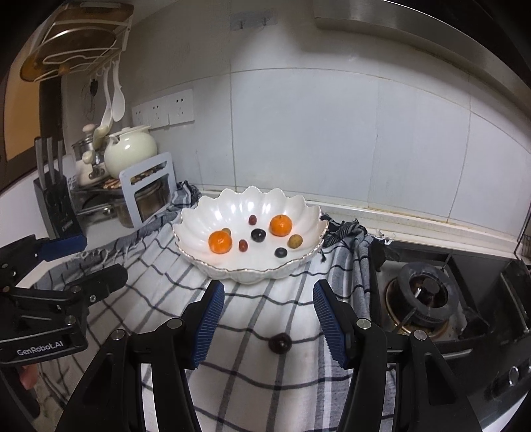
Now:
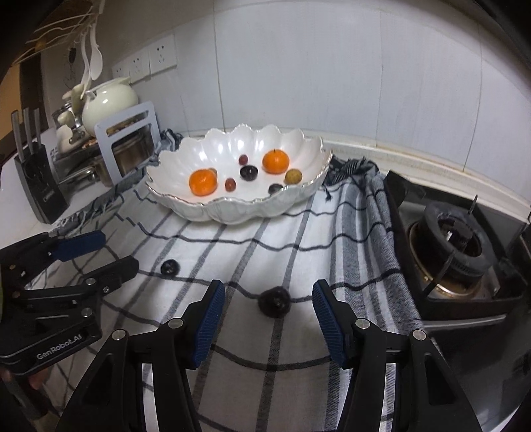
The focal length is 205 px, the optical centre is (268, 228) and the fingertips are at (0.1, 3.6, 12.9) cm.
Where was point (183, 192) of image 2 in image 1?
[203, 249]
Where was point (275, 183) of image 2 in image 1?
[280, 247]
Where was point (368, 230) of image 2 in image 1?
[352, 290]
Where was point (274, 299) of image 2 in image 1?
[279, 341]
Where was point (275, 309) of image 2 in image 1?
[280, 348]
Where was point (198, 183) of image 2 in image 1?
[217, 244]
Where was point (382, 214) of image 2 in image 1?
[363, 278]
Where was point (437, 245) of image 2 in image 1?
[405, 301]
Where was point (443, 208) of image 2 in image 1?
[417, 267]
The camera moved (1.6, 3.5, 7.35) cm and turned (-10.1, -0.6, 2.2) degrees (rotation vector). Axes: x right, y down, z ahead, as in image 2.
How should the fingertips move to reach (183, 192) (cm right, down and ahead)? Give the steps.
Match in image 1: (203, 249)
Lens distortion: too large to triangulate
Estimated depth ≈ 30.7 cm
Right of the camera ≈ -13.7 cm
Down from the camera ≈ -5.8 cm
From the fingertips = (right, down, depth) - fingertips = (-13.7, -5.8, 30.7) - (0.1, 3.6, 12.9) = (-13.8, -9.4, 17.8) cm
Between the fingers? no
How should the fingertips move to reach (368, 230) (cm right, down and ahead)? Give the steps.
Match in image 1: (352, 290)
Lens distortion: too large to triangulate
Estimated depth ≈ 21.5 cm
Right of the camera ≈ 11.5 cm
Down from the camera ≈ 0.3 cm
From the fingertips = (right, down, depth) - fingertips = (11.5, 0.3, 21.5) - (0.1, 3.6, 12.9) = (11.4, -3.3, 8.6) cm
Between the fingers? no
